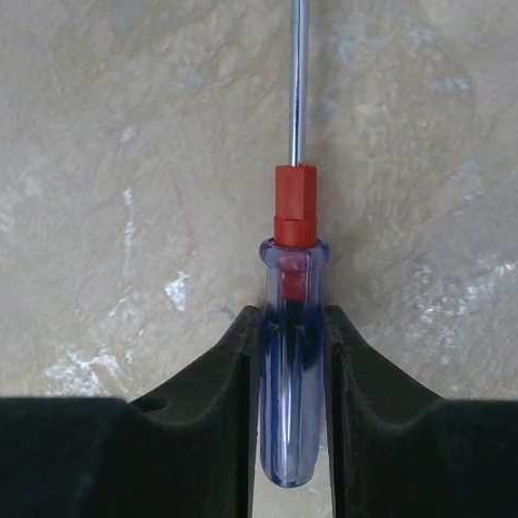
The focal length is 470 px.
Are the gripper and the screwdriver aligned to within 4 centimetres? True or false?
True.
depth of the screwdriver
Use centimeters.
Around 13.0 centimetres.
